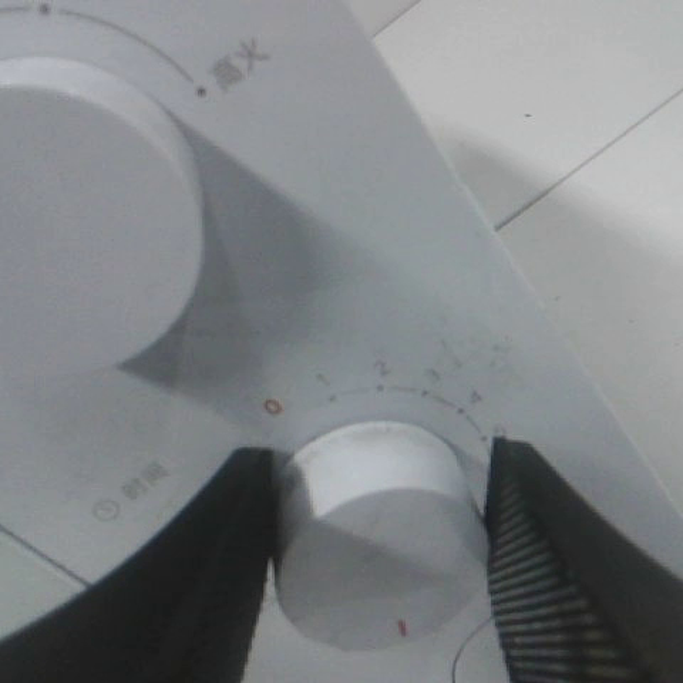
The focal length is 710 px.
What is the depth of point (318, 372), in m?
0.125
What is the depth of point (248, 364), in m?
0.121
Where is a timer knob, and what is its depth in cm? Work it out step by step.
Location: (373, 548)
Edge pixels: (381, 421), (381, 648)
Size in the image = 648 - 421 = 227 px
True size: about 3.8 cm
Distance = focal length * true size / size in the image = 710 * 3.8 / 227 = 11.9 cm
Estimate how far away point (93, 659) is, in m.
0.062
